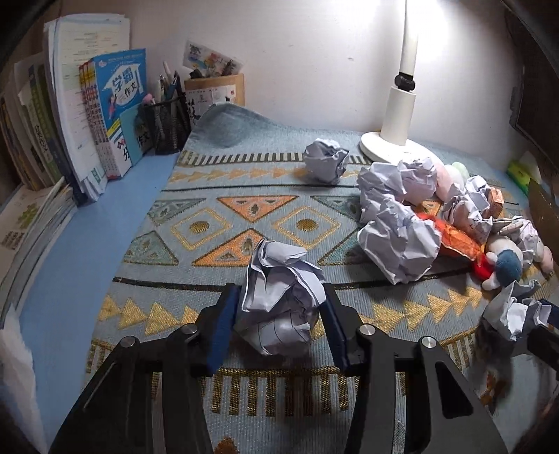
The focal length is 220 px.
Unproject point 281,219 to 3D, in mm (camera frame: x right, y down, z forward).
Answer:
(4, -12, 197)

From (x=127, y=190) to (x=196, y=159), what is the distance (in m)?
0.111

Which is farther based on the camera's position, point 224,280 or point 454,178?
point 454,178

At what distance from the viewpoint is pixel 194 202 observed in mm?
218

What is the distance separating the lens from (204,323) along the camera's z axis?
8.1 cm

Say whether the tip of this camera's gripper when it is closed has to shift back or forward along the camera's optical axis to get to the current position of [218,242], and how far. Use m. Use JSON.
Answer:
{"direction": "forward", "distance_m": 0.047}

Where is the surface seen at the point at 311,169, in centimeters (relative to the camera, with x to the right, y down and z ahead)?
(3.6, -6.7, 21.7)

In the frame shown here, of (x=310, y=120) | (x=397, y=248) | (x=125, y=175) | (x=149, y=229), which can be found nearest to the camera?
(x=397, y=248)

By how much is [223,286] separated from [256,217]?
0.077 m

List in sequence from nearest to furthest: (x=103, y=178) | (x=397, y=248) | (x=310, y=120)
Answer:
(x=397, y=248), (x=103, y=178), (x=310, y=120)

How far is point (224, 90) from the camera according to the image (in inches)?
9.74

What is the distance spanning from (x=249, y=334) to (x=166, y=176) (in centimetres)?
24.6

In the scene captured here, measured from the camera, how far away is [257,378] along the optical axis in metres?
0.104

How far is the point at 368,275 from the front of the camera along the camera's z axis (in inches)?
6.04

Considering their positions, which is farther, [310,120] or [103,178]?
[310,120]

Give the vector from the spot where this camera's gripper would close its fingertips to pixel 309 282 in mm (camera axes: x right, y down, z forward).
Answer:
(16, -11, -28)

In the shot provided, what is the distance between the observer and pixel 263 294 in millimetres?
99

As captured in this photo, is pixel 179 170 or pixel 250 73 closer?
pixel 179 170

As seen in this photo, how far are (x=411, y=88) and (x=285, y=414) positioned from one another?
42.2cm

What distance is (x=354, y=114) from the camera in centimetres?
33.9

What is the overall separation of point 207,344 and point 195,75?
0.347m

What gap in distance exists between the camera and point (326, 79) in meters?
0.296

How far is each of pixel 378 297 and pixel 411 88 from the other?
32.8cm

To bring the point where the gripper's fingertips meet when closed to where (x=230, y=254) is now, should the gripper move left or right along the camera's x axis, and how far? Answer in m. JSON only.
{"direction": "left", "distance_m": 0.037}

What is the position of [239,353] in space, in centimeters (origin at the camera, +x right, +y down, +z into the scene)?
(-2.3, 7.3, 11.4)

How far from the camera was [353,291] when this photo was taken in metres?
0.144

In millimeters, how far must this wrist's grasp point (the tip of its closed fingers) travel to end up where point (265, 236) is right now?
61
